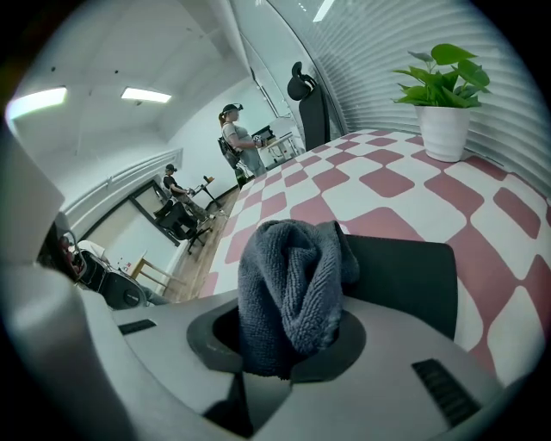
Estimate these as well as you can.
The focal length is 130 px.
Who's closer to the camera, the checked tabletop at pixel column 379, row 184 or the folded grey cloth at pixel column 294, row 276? the folded grey cloth
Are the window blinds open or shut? The blinds look shut.
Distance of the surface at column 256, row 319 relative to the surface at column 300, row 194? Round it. 24 centimetres
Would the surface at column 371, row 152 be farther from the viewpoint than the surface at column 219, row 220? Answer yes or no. no
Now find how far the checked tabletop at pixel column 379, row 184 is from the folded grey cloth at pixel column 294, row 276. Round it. 21 centimetres
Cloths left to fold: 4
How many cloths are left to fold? There are 4 cloths left to fold.
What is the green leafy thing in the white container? It is a potted plant.
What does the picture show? A gripper holds a dark grey cloth by a red and white checked table with a potted plant, while people stand in the room behind.
